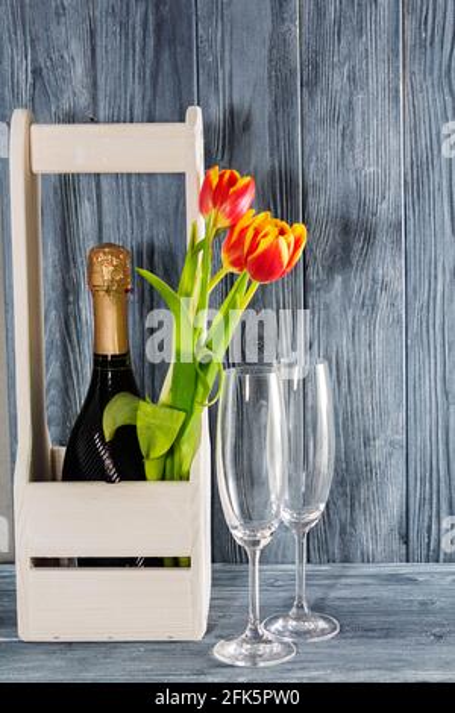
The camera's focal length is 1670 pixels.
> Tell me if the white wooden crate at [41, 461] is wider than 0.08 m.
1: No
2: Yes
2
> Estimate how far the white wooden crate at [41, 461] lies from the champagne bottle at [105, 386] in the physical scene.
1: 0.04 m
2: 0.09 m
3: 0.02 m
2
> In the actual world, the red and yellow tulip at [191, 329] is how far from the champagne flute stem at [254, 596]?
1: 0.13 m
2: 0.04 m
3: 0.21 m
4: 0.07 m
3
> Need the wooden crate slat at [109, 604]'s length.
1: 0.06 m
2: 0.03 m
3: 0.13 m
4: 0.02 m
3
